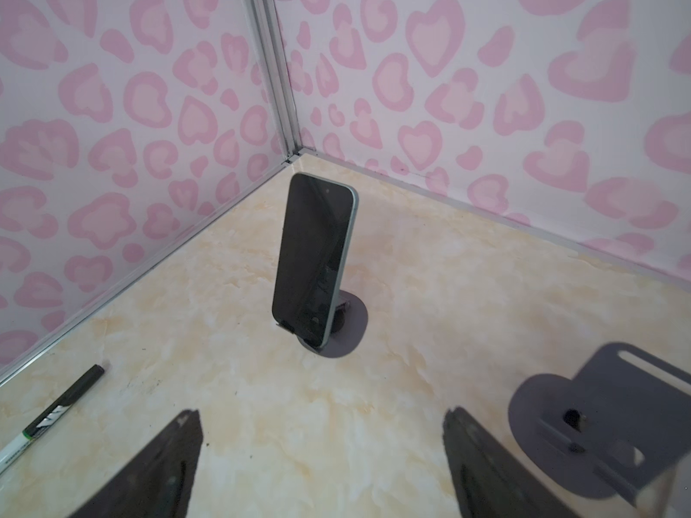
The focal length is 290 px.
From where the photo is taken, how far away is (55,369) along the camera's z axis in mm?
330

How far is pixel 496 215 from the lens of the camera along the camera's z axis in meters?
0.45

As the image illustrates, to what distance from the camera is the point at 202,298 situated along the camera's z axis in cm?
38.1

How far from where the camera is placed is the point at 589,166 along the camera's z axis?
1.158ft

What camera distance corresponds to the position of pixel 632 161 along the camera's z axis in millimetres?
328

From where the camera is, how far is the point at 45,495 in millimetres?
249

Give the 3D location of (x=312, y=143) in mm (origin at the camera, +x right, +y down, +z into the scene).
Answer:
(-75, -232, 622)

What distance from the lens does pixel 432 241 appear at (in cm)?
40.8

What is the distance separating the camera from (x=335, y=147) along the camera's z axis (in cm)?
58.3

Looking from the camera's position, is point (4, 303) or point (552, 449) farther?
point (4, 303)

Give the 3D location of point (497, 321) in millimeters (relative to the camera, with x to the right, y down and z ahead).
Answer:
(161, 63, 329)

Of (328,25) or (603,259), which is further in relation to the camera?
(328,25)

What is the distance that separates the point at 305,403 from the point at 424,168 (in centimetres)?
37.4

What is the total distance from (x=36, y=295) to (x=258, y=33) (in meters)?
0.53

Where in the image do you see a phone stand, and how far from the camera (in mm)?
[344, 333], 333 mm

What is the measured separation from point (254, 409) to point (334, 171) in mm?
394

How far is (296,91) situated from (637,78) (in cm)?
47.6

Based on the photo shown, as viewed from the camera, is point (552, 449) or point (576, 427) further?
point (552, 449)
